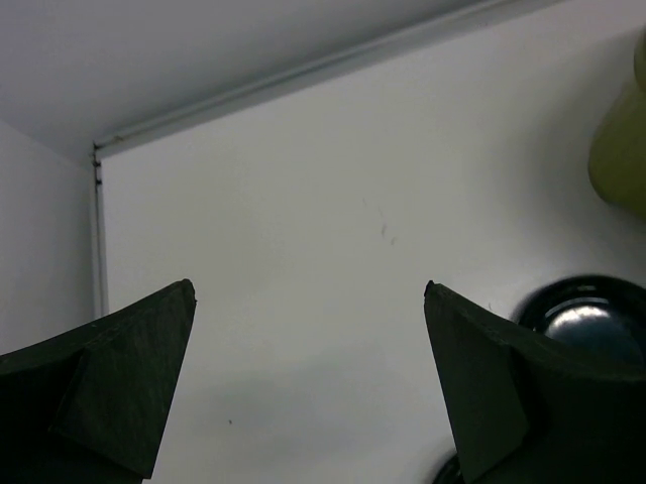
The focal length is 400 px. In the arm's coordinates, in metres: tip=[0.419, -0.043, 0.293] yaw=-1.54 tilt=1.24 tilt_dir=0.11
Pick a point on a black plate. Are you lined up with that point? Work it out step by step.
Black plate: pixel (596, 313)
Going straight down, the gripper lands at: (380, 354)
Error right in the image ~ 0.204 m
Error up in the image ~ 0.031 m
Image right, in the arm's axes = (cos(yaw), sin(yaw)) = (cos(-1.54), sin(-1.54)) = (0.031, -1.000)
Image up, in the arm's axes = (-sin(yaw), cos(yaw)) = (1.000, 0.031)
Move = error right * image right + error up * image up = 0.204 * (0.031, -1.000) + 0.031 * (1.000, 0.031) = (0.037, -0.203) m
New position = tip + move = (0.419, -0.043) + (0.037, -0.203) = (0.456, -0.246) m
Distance to move = sqrt(0.037**2 + (-0.203)**2) = 0.206 m
Lined up (within 0.02 m)? 0.206 >= 0.02, so no
